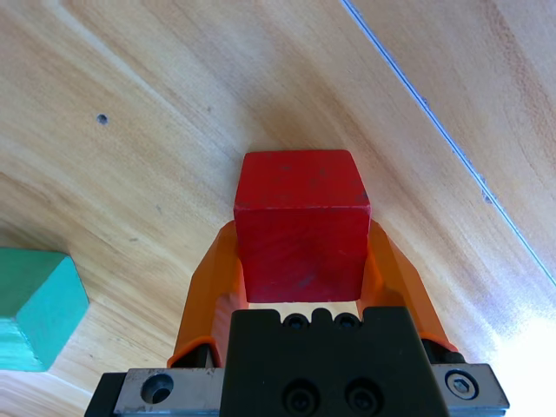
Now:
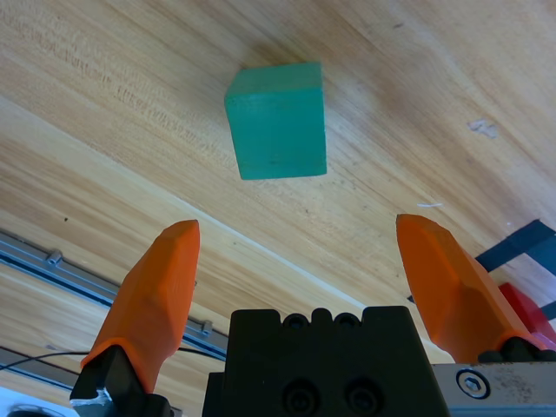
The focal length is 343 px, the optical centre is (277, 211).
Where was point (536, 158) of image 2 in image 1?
hidden
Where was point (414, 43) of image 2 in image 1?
[153, 254]
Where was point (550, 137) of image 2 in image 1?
hidden
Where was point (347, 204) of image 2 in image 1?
[128, 356]
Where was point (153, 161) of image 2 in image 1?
out of view
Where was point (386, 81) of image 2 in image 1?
[135, 275]
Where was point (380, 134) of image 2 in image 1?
[142, 311]
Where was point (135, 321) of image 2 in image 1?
on the gripper
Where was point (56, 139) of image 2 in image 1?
out of view
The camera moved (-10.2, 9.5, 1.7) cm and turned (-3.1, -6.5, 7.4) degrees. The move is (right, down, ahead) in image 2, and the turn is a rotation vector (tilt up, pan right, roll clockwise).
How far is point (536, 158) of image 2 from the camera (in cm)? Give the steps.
In image 1: hidden, so can't triangulate
Estimated depth ≈ 18.5 cm
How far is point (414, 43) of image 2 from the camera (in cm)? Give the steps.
In image 1: (153, 254)
Lens distortion: small
With the camera's turn undone = (153, 254) rotated by (3.1, 6.5, -7.4) degrees = (201, 247)
Disparity in x = 201 - 414 = -213 px
Pixels from centre = 201 - 277 = -76 px
Depth = (focal length × move right - pixels from centre × move ahead) / disparity = (343 × (-10.2) - (-76) × 1.7) / (-213) = (-3498.6 - (-129.2)) / (-213) = -3369.4 / (-213) = 15.8 cm
